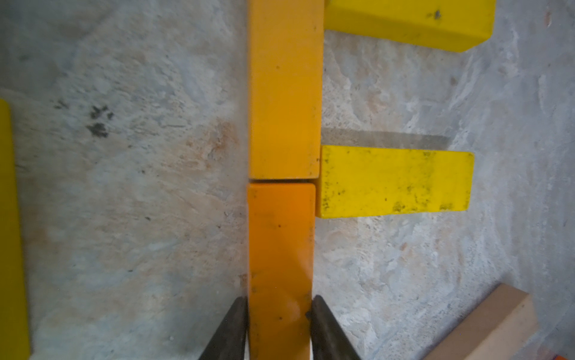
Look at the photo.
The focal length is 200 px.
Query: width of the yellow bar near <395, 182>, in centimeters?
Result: 2.9 centimeters
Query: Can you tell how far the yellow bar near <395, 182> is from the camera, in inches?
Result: 3.7 inches
